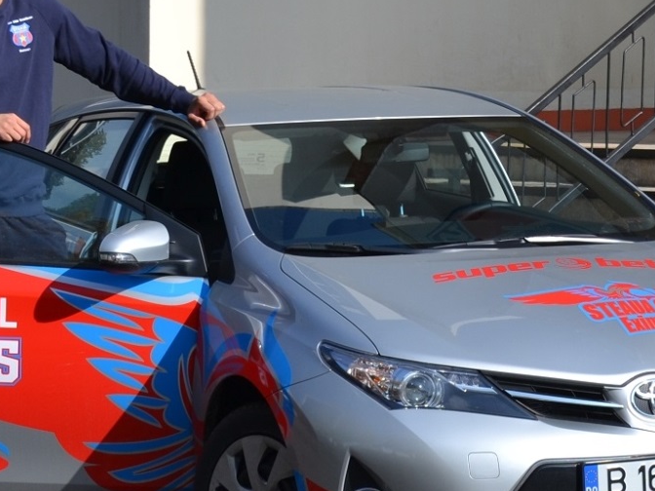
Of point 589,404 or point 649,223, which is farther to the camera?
point 649,223

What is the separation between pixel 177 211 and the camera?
6.20 meters

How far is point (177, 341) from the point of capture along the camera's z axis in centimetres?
553

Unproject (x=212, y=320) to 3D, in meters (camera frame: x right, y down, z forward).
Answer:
(-0.34, 0.22, 5.42)

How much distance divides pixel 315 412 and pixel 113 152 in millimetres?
2108

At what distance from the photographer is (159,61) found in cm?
1112

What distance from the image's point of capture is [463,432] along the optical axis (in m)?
4.60

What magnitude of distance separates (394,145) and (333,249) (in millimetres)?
677

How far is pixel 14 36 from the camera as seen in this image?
242 inches

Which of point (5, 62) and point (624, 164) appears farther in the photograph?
point (624, 164)

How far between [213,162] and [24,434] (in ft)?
3.42

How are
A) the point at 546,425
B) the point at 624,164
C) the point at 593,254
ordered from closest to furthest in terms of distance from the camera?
the point at 546,425 < the point at 593,254 < the point at 624,164

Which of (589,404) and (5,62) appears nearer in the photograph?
(589,404)

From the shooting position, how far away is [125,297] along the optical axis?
5513mm

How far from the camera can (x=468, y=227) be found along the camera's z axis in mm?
5688

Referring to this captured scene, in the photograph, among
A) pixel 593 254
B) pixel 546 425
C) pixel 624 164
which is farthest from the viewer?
pixel 624 164

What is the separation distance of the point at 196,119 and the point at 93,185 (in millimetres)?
427

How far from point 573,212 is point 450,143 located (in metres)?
0.50

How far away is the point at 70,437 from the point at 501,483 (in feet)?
5.10

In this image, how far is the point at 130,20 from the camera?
11251 mm

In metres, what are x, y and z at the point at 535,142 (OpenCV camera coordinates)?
(0.73, -0.36, 6.32)

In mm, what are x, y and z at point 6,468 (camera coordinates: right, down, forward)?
(-973, 677, 5554)

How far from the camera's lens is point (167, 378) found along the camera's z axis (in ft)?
18.2
